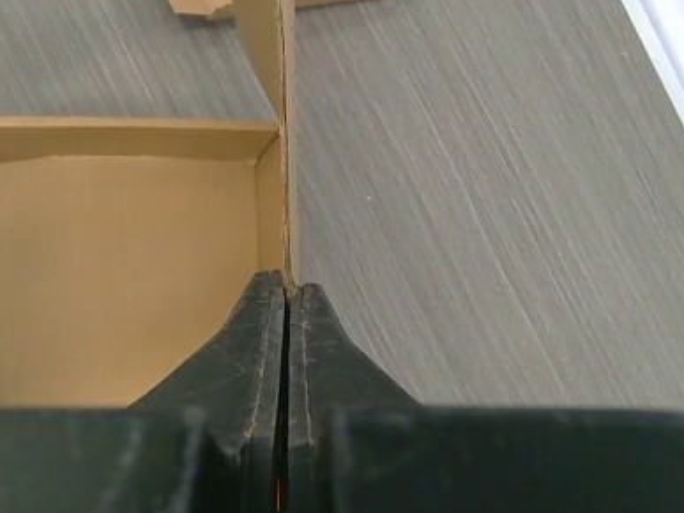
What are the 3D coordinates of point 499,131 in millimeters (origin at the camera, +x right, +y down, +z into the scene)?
(110, -88, 488)

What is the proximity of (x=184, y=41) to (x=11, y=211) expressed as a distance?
14.7 cm

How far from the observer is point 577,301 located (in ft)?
1.627

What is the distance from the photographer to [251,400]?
0.082 meters

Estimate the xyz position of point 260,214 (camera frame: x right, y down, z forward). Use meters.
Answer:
(-0.049, -0.025, 0.417)

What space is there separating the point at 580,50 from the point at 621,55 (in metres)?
0.036

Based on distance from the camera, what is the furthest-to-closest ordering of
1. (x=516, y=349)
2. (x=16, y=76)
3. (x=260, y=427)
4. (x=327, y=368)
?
1. (x=516, y=349)
2. (x=16, y=76)
3. (x=327, y=368)
4. (x=260, y=427)

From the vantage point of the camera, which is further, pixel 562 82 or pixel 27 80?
pixel 562 82

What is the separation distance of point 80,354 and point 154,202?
3.75 inches

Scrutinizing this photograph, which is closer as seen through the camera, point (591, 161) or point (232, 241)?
point (232, 241)

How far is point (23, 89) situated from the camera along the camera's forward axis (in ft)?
1.268

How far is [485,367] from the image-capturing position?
0.468 meters

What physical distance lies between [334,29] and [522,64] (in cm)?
14.3

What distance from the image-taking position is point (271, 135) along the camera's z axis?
396mm

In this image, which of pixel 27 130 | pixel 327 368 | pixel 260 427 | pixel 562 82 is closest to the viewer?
pixel 260 427

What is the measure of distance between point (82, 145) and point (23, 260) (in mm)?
71

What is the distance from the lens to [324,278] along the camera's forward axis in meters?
0.437

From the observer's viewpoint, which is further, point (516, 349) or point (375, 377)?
point (516, 349)

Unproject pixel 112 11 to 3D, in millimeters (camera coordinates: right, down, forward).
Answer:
(-141, -150, 407)

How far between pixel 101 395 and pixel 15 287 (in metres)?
0.076

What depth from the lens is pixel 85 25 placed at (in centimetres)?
40.1

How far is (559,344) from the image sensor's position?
0.488 metres

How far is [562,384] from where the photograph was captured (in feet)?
1.595
